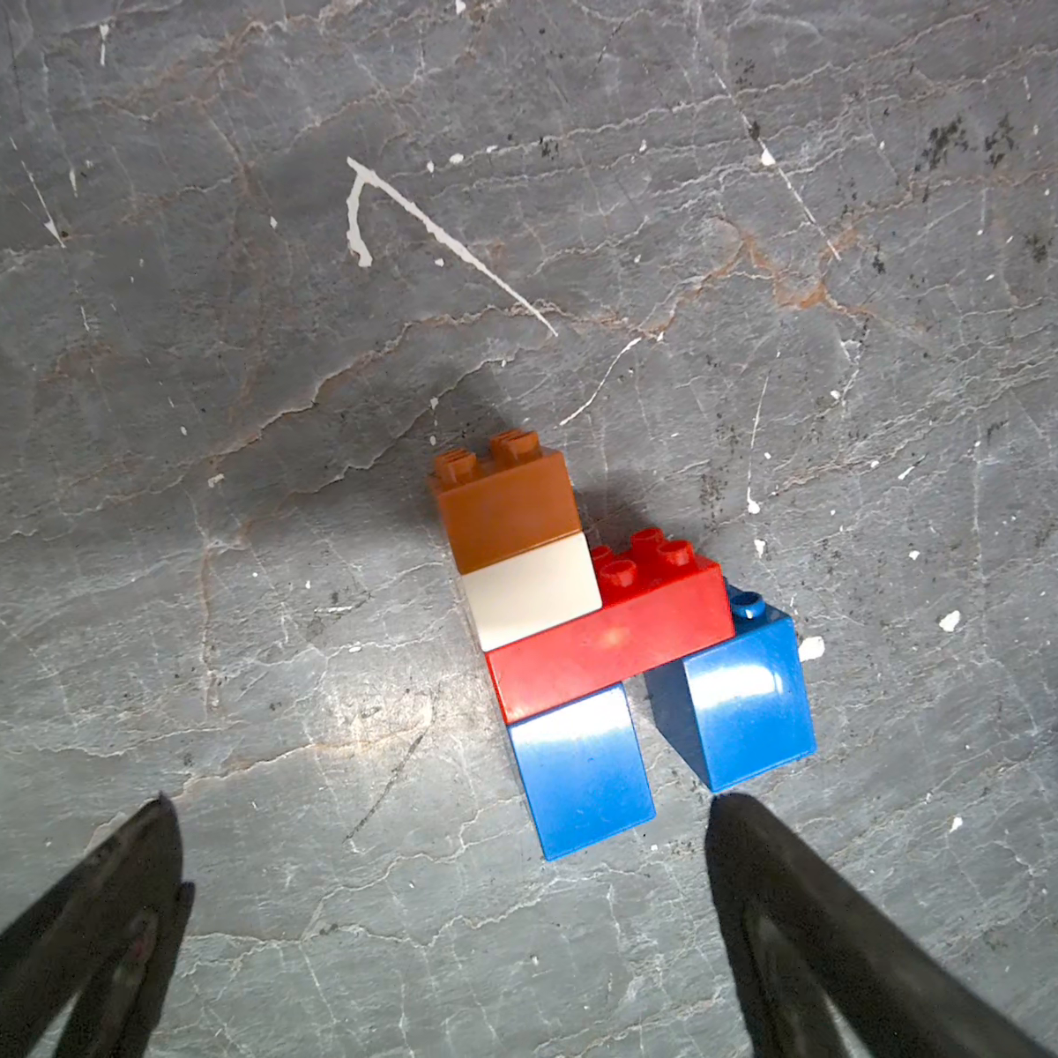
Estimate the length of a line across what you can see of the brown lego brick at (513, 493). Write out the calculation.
Real size: about 3.1 cm
Opposite edges: (441, 518), (568, 475)
Apparent size = sqrt((568 - 441)^2 + (518 - 475)^2) = 134 px
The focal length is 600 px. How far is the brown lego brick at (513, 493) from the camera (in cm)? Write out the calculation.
Distance = focal length * real size / apparent size = 600 * 3.1 / 134 = 13.9 cm
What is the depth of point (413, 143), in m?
0.153
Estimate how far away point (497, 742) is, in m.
0.181
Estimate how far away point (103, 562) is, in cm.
15.8
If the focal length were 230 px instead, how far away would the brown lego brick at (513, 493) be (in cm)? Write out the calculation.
Distance = focal length * real size / apparent size = 230 * 3.1 / 134 = 5.3 cm
